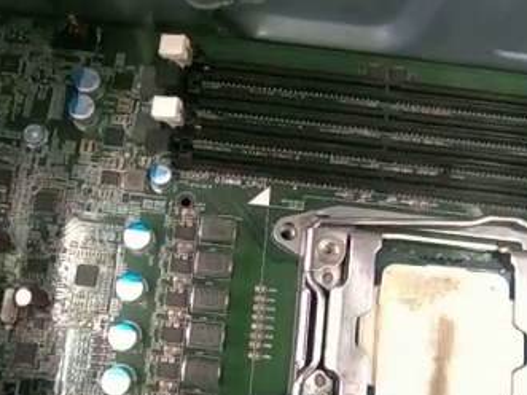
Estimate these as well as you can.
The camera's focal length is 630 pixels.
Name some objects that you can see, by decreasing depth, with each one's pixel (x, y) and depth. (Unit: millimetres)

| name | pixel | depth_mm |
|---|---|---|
| cylindrical capacitor | [34, 136] | 197 |
| cylindrical capacitor | [86, 80] | 196 |
| cylindrical capacitor | [81, 110] | 193 |
| cylindrical capacitor | [160, 175] | 189 |
| cylindrical capacitor | [137, 236] | 184 |
| cylindrical capacitor | [128, 287] | 181 |
| cylindrical capacitor | [123, 335] | 178 |
| cylindrical capacitor | [24, 295] | 177 |

